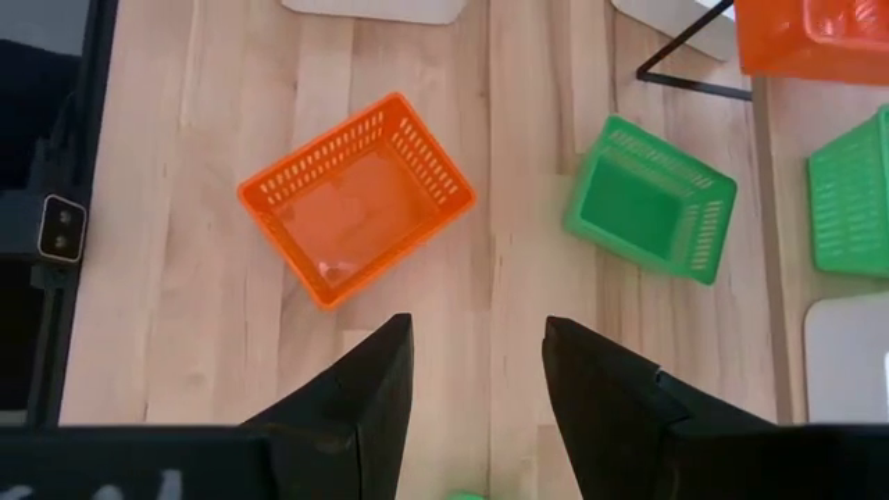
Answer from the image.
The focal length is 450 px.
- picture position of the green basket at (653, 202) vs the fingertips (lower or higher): higher
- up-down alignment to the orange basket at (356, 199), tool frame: down 4.0 cm
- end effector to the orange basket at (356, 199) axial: 29.6 cm
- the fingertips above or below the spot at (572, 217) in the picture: below
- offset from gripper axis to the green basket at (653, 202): right 21.1 cm / down 6.1 cm
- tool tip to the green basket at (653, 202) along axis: 37.0 cm
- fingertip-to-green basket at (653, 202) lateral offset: right 21.1 cm
